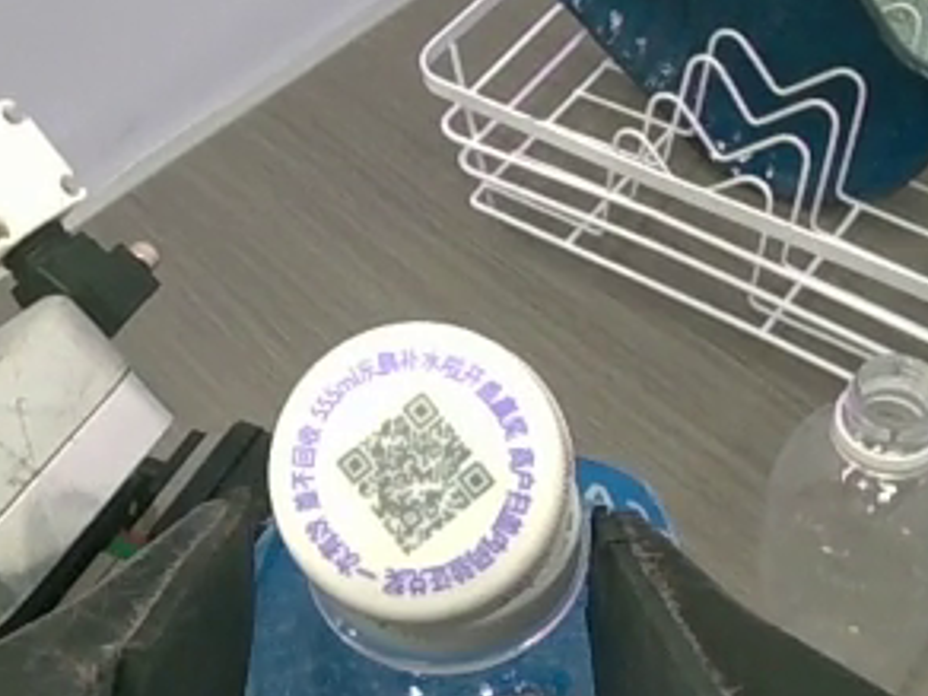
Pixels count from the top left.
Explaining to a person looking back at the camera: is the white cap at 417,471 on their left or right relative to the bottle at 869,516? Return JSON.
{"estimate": "right"}
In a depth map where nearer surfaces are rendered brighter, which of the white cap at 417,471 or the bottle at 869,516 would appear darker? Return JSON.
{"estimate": "the bottle"}
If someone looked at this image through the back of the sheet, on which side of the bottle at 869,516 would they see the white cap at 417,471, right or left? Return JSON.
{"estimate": "right"}
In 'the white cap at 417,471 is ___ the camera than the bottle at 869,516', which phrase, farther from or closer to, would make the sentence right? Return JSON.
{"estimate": "closer to"}
